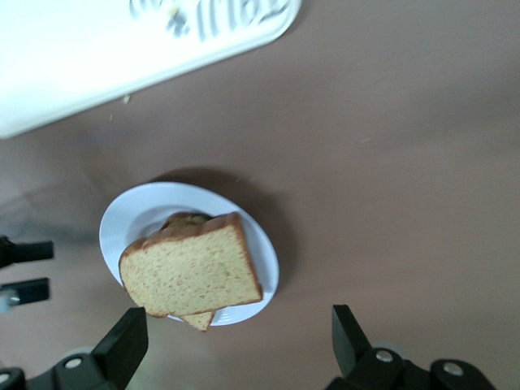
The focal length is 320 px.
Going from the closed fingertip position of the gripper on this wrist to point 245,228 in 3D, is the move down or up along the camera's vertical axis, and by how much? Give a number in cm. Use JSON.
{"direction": "up", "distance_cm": 2.7}

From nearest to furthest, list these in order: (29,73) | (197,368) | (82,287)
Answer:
(29,73), (82,287), (197,368)

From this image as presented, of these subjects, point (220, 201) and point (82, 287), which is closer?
point (220, 201)

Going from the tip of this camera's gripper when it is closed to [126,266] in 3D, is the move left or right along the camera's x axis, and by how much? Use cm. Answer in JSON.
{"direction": "left", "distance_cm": 12.5}

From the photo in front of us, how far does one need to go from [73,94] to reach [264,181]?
0.212 m

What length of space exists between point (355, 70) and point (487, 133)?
0.126 m

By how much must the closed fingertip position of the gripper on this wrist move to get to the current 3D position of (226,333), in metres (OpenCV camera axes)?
(-0.040, 0.142, 0.297)

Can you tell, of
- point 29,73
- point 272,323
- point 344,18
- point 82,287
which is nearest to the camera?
point 344,18

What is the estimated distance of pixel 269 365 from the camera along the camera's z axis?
1.562ft

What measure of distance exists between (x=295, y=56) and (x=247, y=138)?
0.086m

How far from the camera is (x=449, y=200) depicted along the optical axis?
0.993ft

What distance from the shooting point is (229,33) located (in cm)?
26.3

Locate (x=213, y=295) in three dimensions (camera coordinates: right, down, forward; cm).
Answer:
(-4.8, 10.0, 31.8)

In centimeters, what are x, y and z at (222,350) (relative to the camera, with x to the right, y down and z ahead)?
(-6.0, 23.7, 48.1)

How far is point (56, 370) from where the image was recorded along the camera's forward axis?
10.1 cm

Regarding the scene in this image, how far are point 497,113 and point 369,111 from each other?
103mm

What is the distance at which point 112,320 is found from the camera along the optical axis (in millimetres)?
491

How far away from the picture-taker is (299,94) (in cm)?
27.8

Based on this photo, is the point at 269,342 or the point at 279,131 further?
the point at 269,342

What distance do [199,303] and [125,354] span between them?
206 millimetres

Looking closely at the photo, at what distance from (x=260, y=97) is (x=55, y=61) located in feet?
0.672

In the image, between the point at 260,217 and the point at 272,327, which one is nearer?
the point at 260,217

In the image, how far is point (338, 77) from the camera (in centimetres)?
26.6

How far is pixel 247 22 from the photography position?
257mm

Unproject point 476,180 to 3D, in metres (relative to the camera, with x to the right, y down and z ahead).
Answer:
(0.199, -0.015, 0.288)

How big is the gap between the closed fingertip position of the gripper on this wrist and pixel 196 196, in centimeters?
17.0

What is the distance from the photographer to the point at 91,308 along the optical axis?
486mm
